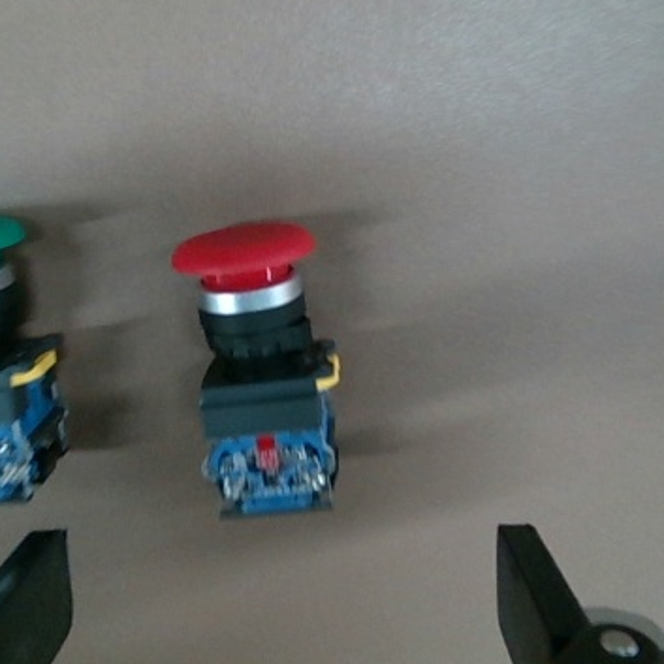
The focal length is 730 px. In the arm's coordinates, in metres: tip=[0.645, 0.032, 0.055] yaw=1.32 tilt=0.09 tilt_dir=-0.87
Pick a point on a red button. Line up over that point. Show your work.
Red button: pixel (249, 254)
Where the gripper would land: (298, 462)
Gap right in the image ≈ -0.013 m
Gap up in the image ≈ 0.059 m
Image right, in the arm's axes = (cos(yaw), sin(yaw)) = (cos(1.32), sin(1.32)) = (0.248, 0.969)
Image up, in the arm's axes = (-sin(yaw), cos(yaw)) = (-0.969, 0.248)
Move = gap right × image right + gap up × image up = -0.013 × (0.248, 0.969) + 0.059 × (-0.969, 0.248) = (-0.060, 0.002) m
New position = tip + move = (0.645, 0.032) + (-0.060, 0.002) = (0.585, 0.034) m
Length of the move = √((-0.060)² + 0.002²) = 0.060 m
Lined up to begin with (within 0.02 m)? 0.060 ≥ 0.02, so no
